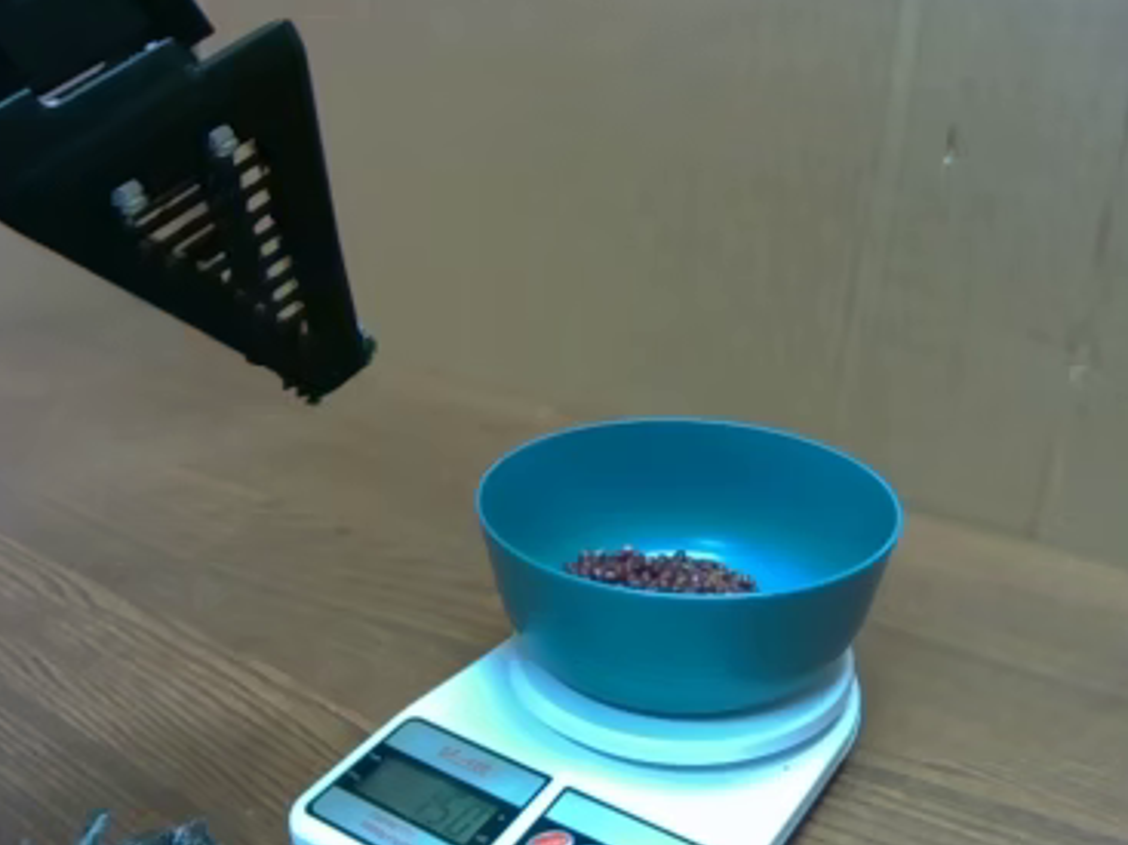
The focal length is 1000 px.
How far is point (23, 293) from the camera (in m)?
0.877
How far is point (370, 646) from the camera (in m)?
0.468
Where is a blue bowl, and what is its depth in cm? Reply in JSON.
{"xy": [736, 493], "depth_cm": 47.3}
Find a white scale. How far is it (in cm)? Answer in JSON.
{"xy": [557, 821], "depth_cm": 34.2}
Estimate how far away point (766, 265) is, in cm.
67.1
